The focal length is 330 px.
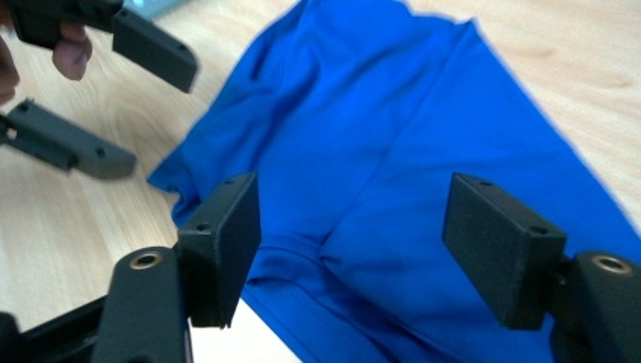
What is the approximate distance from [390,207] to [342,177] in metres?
0.03

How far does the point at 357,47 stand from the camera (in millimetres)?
224

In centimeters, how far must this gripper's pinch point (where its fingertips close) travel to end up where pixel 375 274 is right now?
4.2

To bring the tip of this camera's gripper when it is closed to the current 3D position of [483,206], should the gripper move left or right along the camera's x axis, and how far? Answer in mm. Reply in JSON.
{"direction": "right", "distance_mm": 31}

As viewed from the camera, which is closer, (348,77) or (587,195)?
(587,195)

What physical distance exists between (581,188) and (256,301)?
15.9 centimetres

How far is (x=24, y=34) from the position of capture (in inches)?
6.26

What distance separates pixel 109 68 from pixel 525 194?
0.34 meters

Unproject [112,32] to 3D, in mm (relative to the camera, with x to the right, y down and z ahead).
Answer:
(-97, -69, 152)

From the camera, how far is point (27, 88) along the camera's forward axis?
1.006 ft

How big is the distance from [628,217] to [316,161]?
14.5 centimetres

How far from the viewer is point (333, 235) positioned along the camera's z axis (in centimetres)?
15.5

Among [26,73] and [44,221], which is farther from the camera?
[26,73]

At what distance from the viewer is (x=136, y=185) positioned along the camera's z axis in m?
0.21

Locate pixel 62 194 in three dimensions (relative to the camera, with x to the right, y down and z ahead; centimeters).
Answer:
(-17.3, 0.9, 21.9)

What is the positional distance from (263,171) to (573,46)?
20.3cm

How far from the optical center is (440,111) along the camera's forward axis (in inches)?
7.34

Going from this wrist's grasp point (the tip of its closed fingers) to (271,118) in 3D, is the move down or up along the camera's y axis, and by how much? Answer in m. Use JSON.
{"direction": "up", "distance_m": 0.045}

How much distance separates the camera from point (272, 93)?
21.4cm

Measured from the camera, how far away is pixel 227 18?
0.30m

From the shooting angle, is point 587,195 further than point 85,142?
Yes

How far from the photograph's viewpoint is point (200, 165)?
0.616ft

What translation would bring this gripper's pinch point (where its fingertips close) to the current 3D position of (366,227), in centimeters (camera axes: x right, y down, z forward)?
(1.3, 1.5, 4.1)

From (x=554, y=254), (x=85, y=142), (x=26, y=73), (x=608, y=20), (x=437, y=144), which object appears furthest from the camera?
(x=26, y=73)

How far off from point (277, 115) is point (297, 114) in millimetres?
13

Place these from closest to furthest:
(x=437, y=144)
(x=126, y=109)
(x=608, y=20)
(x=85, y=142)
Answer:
(x=85, y=142)
(x=437, y=144)
(x=608, y=20)
(x=126, y=109)

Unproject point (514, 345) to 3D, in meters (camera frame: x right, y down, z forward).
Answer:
(0.061, 0.051, 0.102)
